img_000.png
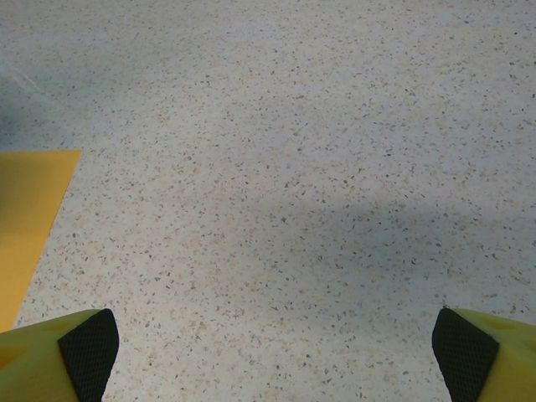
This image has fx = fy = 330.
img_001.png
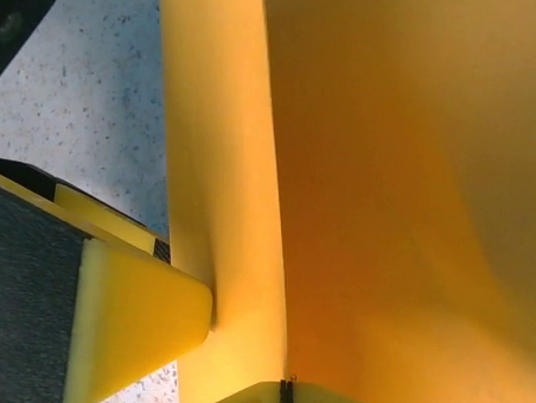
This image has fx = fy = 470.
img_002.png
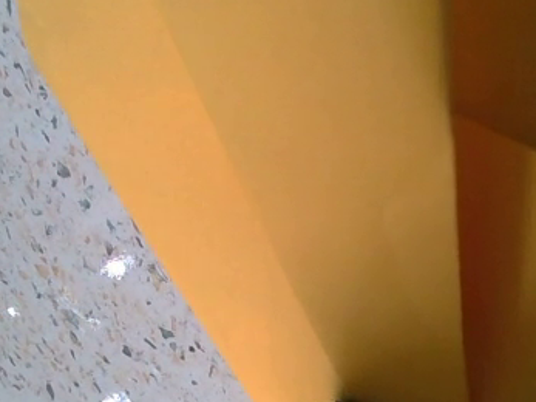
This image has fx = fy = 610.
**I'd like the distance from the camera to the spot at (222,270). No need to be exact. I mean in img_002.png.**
10 centimetres

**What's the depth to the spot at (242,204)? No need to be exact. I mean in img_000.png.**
27 centimetres

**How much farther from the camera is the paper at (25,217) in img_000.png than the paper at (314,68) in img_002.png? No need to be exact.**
24 centimetres

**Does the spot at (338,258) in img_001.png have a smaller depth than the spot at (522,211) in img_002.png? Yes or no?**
no

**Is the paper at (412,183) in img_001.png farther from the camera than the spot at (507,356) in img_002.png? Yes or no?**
yes

